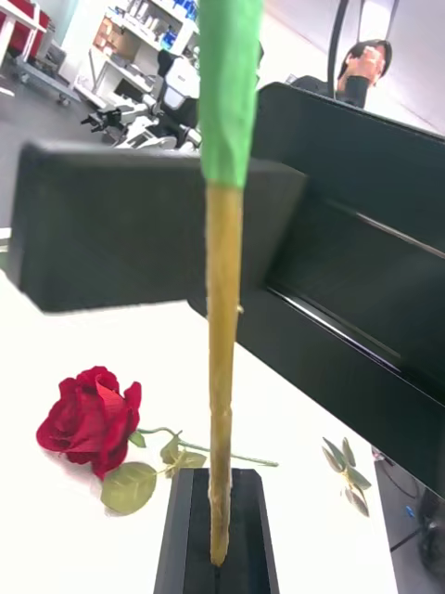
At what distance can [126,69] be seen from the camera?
5.966 meters

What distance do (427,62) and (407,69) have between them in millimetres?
311

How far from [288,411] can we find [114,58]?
7048 mm

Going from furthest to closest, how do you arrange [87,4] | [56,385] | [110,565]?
[87,4] → [56,385] → [110,565]

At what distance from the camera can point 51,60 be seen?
584.8cm

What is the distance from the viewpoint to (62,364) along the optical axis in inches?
16.20

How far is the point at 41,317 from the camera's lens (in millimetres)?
446

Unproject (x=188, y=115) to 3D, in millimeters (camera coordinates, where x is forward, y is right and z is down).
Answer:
(2173, -191, -1092)

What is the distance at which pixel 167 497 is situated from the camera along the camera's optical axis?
355 millimetres

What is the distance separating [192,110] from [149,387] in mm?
2085

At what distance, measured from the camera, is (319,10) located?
14.266 ft

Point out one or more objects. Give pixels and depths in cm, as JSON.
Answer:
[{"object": "red flowers", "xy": [88, 431], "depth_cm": 29.8}]

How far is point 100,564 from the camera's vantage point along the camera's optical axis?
276 millimetres

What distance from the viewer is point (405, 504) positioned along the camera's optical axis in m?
2.123

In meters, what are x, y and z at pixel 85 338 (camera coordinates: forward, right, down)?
(0.468, -0.174, 0.053)

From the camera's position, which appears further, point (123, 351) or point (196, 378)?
point (196, 378)

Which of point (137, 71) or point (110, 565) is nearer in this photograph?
point (110, 565)

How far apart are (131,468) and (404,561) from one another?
2060 millimetres
